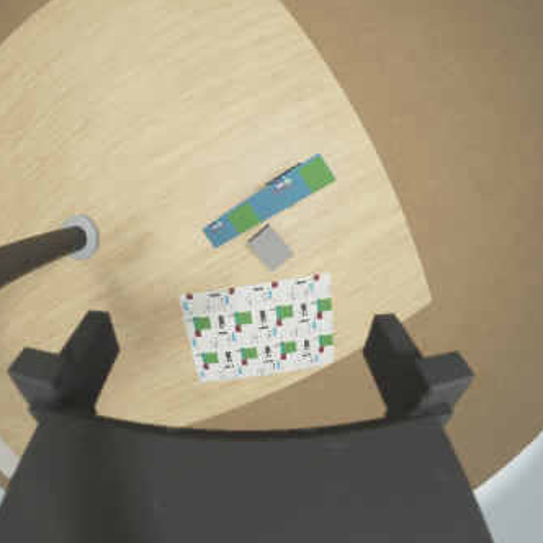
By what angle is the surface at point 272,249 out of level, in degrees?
0
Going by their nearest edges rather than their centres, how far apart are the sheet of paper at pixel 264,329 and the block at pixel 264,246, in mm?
28
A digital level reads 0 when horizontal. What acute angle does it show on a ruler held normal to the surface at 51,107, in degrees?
90
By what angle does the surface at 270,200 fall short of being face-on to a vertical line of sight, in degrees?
35
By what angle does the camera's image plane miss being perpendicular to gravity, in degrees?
16
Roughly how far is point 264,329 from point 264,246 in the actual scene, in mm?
178
